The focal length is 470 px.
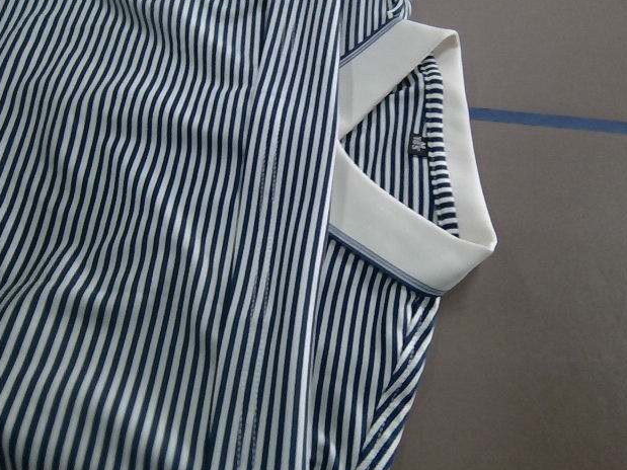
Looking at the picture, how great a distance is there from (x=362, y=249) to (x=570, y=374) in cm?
13.1

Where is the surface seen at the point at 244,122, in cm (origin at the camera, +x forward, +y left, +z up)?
(28.5, 4.2, 6.9)

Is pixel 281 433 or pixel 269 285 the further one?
pixel 269 285

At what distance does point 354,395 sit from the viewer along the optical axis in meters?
0.237

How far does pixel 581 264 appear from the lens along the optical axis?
0.915 feet

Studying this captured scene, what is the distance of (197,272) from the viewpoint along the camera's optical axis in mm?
248

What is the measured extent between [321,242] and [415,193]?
0.068 m

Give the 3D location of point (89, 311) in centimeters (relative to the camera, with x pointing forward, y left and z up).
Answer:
(23.6, 11.3, -3.9)

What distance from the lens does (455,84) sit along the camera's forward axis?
1.007 ft

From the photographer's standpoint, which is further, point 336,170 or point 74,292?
point 336,170

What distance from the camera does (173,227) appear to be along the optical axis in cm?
25.6

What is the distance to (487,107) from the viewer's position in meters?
0.317

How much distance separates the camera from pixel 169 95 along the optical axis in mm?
291

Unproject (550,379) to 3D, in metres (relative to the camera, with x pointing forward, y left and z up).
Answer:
(0.251, -0.127, -0.078)

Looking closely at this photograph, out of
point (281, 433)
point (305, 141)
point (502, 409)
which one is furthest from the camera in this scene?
point (305, 141)

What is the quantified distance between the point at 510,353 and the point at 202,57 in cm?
26.0

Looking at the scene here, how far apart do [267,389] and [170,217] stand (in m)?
0.107

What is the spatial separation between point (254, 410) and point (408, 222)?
0.431ft

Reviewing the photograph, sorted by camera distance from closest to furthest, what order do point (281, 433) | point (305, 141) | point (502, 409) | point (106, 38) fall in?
point (281, 433) → point (502, 409) → point (305, 141) → point (106, 38)

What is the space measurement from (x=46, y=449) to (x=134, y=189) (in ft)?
0.442

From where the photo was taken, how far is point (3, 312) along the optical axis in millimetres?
232

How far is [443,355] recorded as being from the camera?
0.252 metres

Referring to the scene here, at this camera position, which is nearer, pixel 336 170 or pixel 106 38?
pixel 336 170
